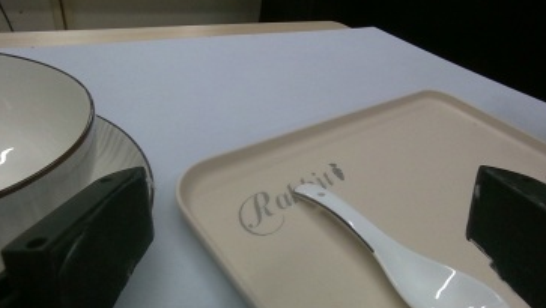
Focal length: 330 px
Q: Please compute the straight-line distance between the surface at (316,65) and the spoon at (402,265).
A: 0.309 metres
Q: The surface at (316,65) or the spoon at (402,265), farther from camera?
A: The surface at (316,65)
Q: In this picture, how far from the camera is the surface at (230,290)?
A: 0.166 metres
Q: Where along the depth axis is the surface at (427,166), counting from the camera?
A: 0.290 metres
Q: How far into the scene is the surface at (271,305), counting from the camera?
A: 0.160 metres
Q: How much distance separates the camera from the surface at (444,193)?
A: 0.263 metres
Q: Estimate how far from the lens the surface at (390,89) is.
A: 0.421 metres
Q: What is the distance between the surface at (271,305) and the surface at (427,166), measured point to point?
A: 0.201 metres
